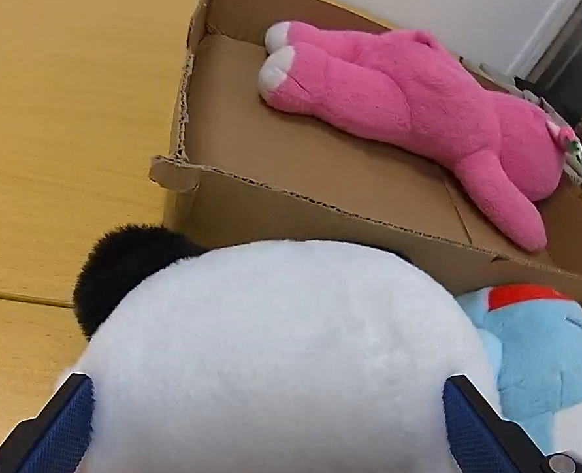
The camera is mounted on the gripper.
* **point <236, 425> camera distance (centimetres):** 9.8
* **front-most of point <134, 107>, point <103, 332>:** point <103, 332>
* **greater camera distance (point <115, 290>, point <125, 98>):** point <125, 98>
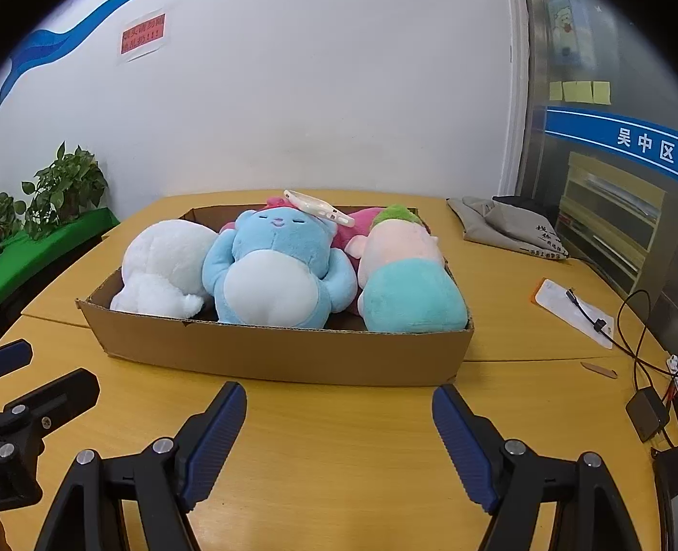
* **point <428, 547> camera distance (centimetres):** 15.8
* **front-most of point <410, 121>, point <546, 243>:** point <546, 243>
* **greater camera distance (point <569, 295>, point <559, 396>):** point <569, 295>
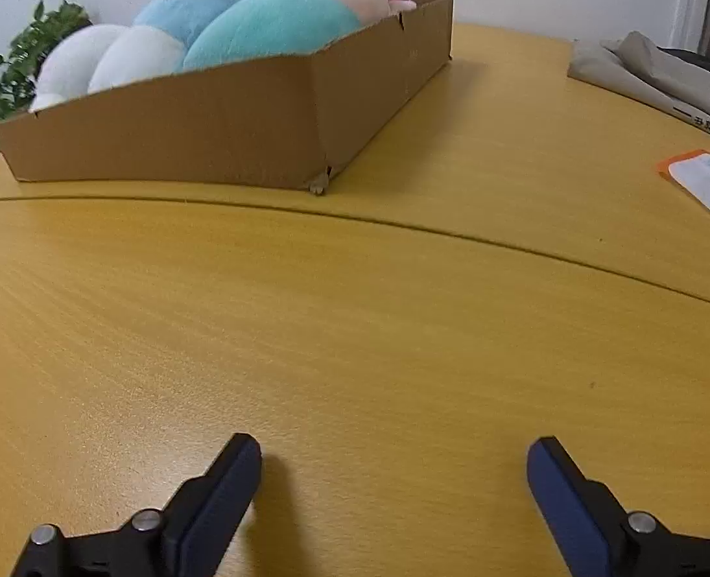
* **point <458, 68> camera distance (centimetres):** 42.2
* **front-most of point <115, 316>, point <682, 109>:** point <115, 316>
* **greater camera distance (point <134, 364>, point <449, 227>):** point <449, 227>
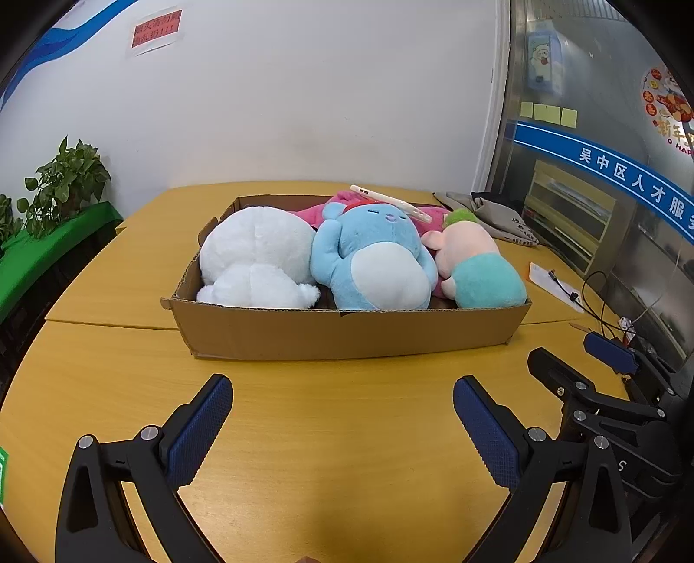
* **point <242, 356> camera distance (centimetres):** 28.7
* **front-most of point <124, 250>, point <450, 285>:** point <450, 285>
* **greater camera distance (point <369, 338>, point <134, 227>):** point <134, 227>
